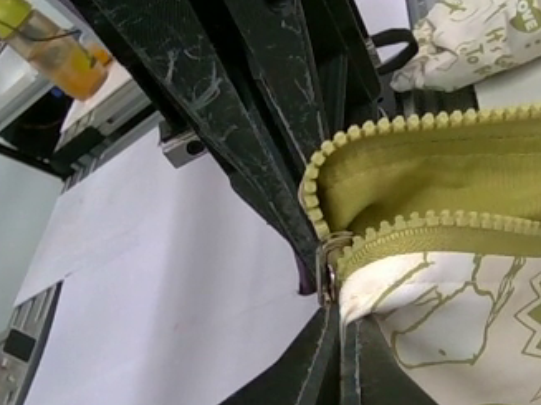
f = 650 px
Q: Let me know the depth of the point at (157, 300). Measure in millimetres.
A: 634 mm.
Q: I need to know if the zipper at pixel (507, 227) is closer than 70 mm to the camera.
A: No.
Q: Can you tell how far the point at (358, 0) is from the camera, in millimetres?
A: 711 mm.
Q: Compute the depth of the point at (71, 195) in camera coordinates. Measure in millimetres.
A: 1013 mm.
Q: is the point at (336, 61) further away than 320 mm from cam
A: No.
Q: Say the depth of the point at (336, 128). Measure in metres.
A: 0.183 m.
